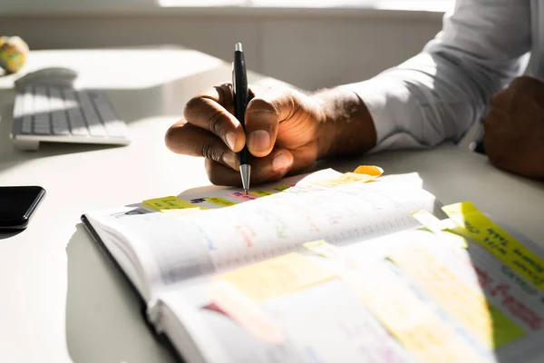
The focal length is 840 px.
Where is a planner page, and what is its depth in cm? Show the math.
Location: (263, 228)
Opposite edges: (124, 247), (434, 201)
Span in the image = sqrt((434 - 124)^2 + (247 - 201)^2) = 313 px
Real span: about 20.8 cm
Depth = focal length * real span / span in the image = 840 * 20.8 / 313 = 55.8 cm
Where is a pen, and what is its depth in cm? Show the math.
Location: (241, 108)
Opposite edges: (238, 43), (247, 193)
Span in the image = sqrt((247 - 238)^2 + (193 - 43)^2) = 150 px
Real span: about 12.6 cm
Depth = focal length * real span / span in the image = 840 * 12.6 / 150 = 70.6 cm
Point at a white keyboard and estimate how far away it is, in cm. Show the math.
Location: (65, 117)
Opposite edges: (14, 112), (125, 123)
Span in the image = sqrt((125 - 14)^2 + (123 - 112)^2) = 112 px
Real span: about 11.6 cm
Depth = focal length * real span / span in the image = 840 * 11.6 / 112 = 87.0 cm
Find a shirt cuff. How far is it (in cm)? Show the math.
Location: (375, 106)
Opposite edges: (364, 81), (390, 135)
Span in the image = sqrt((390 - 364)^2 + (135 - 81)^2) = 60 px
Real span: about 5.8 cm
Depth = focal length * real span / span in the image = 840 * 5.8 / 60 = 81.2 cm
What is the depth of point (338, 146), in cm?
77.8
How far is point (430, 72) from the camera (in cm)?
88.1
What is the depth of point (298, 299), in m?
0.489
